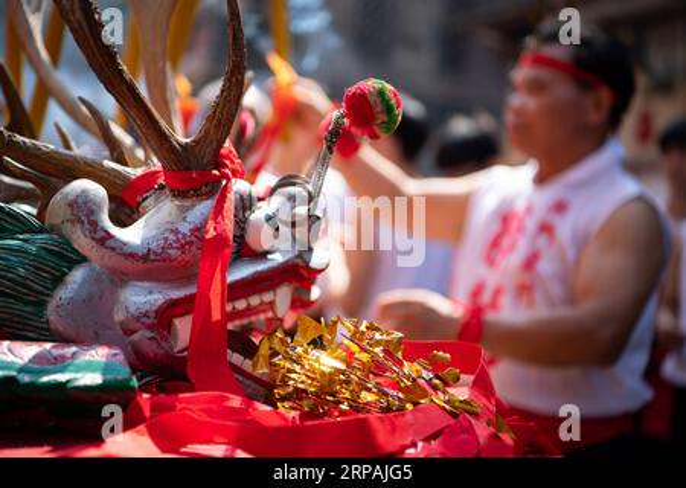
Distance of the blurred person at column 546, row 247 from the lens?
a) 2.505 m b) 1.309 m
a
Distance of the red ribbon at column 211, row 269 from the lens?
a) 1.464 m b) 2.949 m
a
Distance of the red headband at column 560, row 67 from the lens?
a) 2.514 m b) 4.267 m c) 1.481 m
a
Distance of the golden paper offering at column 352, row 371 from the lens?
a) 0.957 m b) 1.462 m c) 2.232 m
b
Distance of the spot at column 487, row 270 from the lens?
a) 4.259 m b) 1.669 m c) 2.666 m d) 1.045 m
c
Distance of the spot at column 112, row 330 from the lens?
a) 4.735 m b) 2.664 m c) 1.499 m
c
